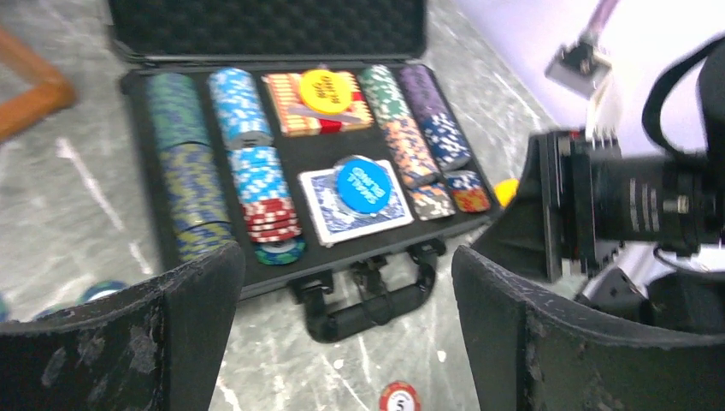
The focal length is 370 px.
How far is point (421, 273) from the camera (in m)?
0.36
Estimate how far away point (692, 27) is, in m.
0.47
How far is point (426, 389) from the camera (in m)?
0.34
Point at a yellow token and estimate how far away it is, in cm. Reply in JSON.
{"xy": [327, 86], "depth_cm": 34.6}
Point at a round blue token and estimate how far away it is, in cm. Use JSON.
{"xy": [362, 182], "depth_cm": 31.8}
